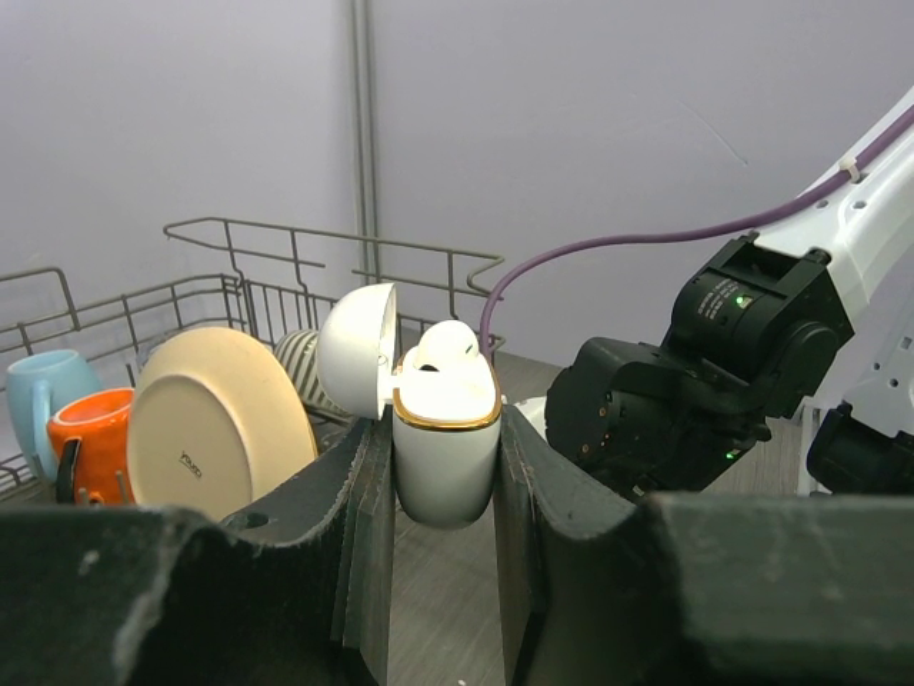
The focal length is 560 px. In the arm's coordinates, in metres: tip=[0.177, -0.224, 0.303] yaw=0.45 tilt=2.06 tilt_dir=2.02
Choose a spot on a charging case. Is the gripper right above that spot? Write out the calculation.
Charging case: pixel (443, 392)
Going straight down, the gripper lands at: (445, 414)
Gap right in the image ≈ 0.000 m
Gap up in the image ≈ -0.028 m (measured in the arm's xy plane; from this camera angle, the point appears above the landing spot)
Image right, in the arm's axes = (cos(yaw), sin(yaw)) = (cos(0.45), sin(0.45)) = (0.900, 0.435)
Image up, in the arm's axes = (-sin(yaw), cos(yaw)) = (-0.435, 0.900)
Move = gap right × image right + gap up × image up = 0.000 × (0.900, 0.435) + (-0.028) × (-0.435, 0.900) = (0.012, -0.025) m
Goal = tip + move = (0.177, -0.224) + (0.012, -0.025) = (0.189, -0.249) m
Length of the move = √(0.012² + (-0.025)²) = 0.028 m
Lined up (within 0.02 m)? 0.028 ≥ 0.02, so no
